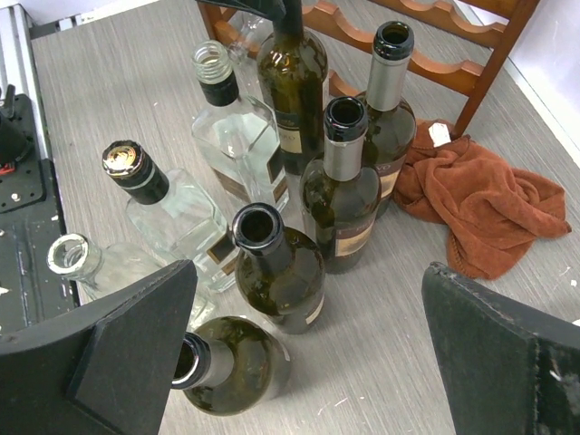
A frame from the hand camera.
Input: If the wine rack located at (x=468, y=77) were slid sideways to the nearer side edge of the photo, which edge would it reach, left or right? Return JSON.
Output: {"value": "right"}
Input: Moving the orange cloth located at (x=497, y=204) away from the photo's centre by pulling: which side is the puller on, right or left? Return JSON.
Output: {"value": "right"}
